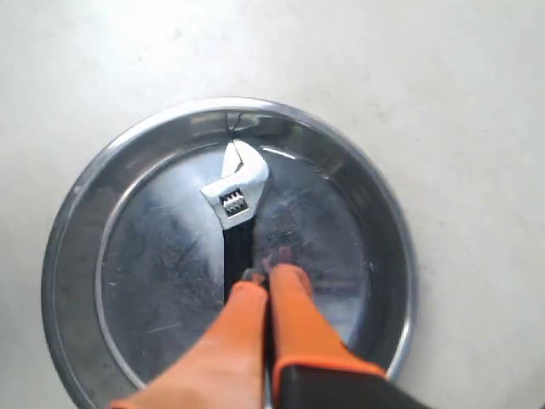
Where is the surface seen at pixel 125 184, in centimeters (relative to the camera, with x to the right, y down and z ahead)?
(-10.0, -0.2, 28.9)

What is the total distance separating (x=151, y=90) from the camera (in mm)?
301

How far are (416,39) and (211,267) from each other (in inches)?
8.39

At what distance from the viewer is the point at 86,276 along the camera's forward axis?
0.939 ft

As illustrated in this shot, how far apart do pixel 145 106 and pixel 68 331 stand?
15.6cm

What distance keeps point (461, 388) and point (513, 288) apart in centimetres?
7.5

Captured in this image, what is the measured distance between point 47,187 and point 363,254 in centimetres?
22.3

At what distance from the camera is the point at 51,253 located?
0.881 ft

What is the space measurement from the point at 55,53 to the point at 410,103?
25.6 centimetres

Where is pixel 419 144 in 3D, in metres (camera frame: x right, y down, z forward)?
(0.103, -0.030, 0.292)

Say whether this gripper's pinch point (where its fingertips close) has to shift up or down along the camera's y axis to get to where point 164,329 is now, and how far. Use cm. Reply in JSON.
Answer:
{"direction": "down", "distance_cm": 6.5}

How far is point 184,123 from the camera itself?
27.1 centimetres

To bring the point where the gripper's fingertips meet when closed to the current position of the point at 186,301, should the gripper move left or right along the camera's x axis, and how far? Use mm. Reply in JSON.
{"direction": "left", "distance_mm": 57}

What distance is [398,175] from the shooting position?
29.0cm

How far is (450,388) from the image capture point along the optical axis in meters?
0.281

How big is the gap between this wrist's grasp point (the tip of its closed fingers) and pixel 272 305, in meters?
0.025

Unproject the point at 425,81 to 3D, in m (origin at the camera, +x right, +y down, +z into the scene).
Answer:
(0.107, -0.074, 0.294)

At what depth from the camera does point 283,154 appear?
28.9cm

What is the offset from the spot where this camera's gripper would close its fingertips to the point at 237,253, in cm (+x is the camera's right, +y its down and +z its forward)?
(-2.3, 1.3, 16.6)

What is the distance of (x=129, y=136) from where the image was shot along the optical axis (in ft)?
0.877

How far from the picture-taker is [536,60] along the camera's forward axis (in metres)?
0.291

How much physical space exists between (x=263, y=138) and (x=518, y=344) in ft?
0.715
